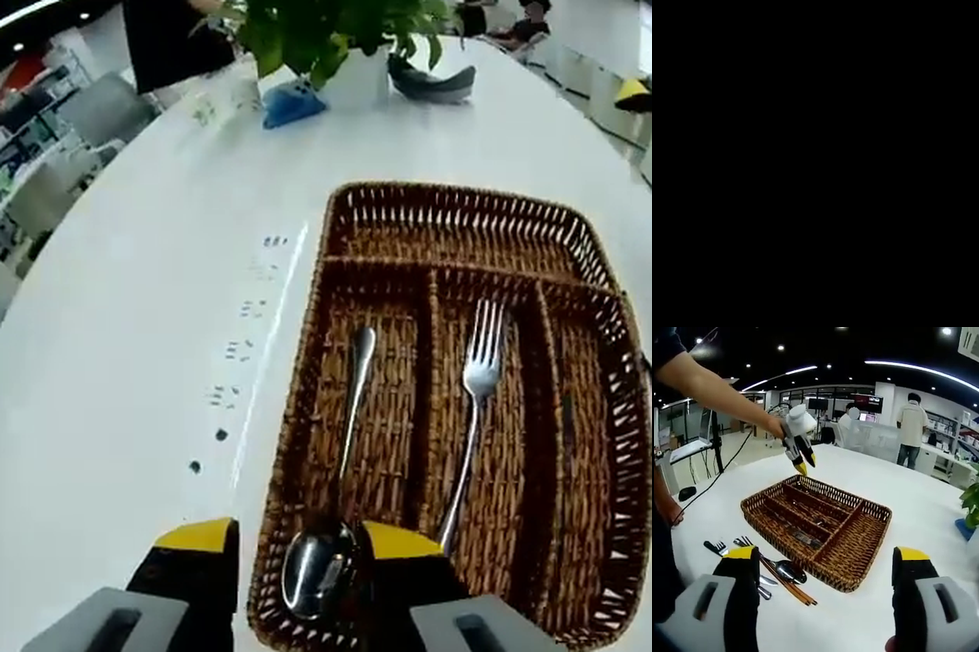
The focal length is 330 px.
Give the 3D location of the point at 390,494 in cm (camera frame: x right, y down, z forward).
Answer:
(4.5, 11.1, 19.6)

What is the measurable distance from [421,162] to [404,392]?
339mm

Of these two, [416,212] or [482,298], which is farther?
[416,212]

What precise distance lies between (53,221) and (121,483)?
2792 mm

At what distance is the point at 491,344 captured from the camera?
236 mm

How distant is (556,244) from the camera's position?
0.897 ft

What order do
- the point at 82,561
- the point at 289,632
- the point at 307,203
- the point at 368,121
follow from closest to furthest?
1. the point at 289,632
2. the point at 82,561
3. the point at 307,203
4. the point at 368,121

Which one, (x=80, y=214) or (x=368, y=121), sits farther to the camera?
(x=80, y=214)

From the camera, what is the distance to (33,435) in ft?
0.94

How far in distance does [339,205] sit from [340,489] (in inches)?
9.39

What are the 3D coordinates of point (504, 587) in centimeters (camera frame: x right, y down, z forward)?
(12.8, 17.1, 14.5)

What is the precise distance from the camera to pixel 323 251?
0.837ft

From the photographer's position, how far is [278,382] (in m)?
0.26

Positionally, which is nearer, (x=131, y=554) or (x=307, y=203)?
(x=131, y=554)

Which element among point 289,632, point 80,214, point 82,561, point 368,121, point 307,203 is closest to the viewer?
point 289,632

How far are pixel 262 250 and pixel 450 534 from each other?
32.4cm

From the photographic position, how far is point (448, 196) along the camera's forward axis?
274mm

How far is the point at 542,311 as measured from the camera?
0.709 ft

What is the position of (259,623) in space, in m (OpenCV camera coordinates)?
(-0.034, 0.170, 0.128)

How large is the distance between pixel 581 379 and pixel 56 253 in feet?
2.83

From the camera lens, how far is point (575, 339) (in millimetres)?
230

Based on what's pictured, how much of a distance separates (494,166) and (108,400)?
578 millimetres

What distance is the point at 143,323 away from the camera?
33.7 cm
